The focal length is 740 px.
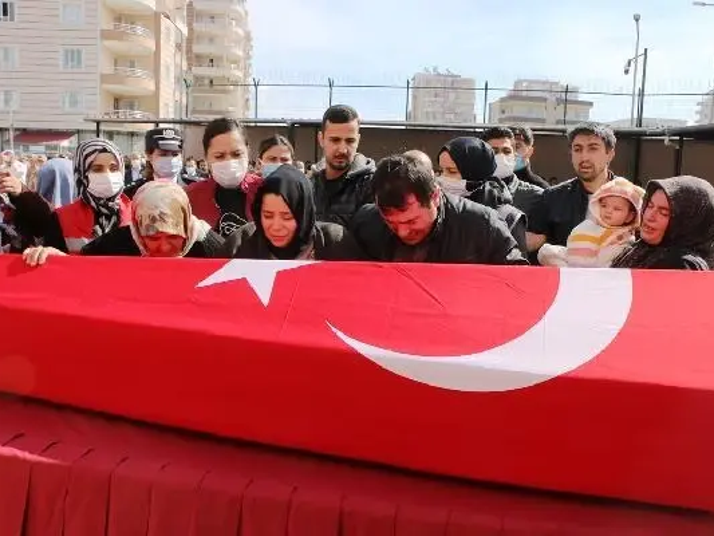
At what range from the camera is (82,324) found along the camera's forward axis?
2.48 metres

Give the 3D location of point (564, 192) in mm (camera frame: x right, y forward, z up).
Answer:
(1088, 3837, 397)

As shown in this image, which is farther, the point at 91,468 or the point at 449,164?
the point at 449,164

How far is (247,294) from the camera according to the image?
7.92 ft

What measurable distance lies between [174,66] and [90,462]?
5092cm

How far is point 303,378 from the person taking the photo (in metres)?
2.15

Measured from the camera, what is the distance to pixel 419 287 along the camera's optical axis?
7.51ft

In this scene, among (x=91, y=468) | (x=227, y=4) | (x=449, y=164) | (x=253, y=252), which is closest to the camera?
(x=91, y=468)

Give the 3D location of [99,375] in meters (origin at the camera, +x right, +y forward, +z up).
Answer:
(-0.85, 2.46, -0.36)

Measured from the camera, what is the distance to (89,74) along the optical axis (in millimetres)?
40227

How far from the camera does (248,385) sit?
2.22 meters

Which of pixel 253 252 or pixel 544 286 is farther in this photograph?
pixel 253 252

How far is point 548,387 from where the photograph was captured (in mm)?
1905

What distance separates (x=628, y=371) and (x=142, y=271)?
1651 mm

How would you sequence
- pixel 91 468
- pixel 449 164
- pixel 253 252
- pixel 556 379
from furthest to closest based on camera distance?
pixel 449 164
pixel 253 252
pixel 91 468
pixel 556 379

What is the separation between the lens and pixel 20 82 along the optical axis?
39819mm

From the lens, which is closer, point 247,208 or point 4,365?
point 4,365

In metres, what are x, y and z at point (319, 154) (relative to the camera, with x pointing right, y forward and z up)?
(-0.79, 15.49, 2.38)

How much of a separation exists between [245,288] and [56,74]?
4203 cm

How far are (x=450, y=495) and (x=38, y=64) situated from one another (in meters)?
43.5

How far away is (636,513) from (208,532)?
1179mm

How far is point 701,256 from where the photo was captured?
2468 millimetres

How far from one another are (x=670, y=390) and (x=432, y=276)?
2.59 feet
